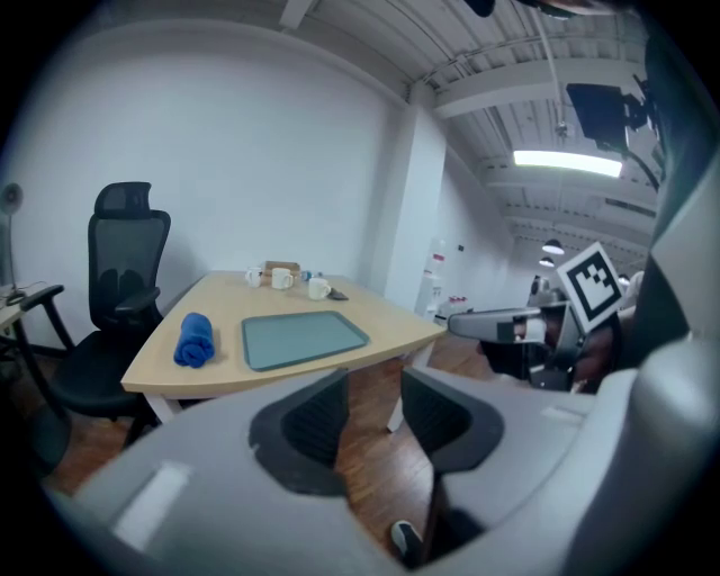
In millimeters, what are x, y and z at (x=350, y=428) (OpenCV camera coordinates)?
(-93, 936, 909)

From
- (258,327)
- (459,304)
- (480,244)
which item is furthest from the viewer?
(480,244)

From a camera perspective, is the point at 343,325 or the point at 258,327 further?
the point at 343,325

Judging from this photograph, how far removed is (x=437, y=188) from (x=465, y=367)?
201.7 centimetres

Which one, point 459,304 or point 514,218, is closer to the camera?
point 459,304

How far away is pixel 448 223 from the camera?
2169mm

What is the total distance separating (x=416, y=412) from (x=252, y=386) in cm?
32.0

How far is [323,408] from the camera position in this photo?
76mm

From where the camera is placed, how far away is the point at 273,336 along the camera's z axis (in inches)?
16.25

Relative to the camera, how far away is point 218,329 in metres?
0.374

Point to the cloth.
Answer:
(195, 336)

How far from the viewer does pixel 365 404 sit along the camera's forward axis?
1120mm

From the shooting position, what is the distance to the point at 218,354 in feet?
0.939

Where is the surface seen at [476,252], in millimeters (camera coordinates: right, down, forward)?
(2116, -611, 2854)

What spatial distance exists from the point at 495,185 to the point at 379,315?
3609 mm

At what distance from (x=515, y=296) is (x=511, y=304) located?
254mm

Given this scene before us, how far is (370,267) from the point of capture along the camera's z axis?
5.034 feet

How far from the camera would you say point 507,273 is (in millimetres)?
4011
